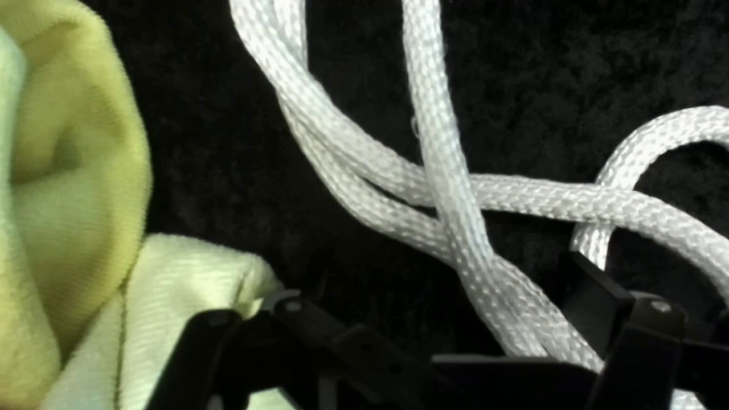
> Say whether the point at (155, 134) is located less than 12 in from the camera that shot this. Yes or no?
yes
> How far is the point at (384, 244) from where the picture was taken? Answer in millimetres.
168
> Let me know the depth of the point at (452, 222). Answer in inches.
5.7
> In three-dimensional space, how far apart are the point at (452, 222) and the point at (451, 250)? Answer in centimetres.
1.2
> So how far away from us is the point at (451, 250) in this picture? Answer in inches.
5.9
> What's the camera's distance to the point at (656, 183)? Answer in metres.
0.173
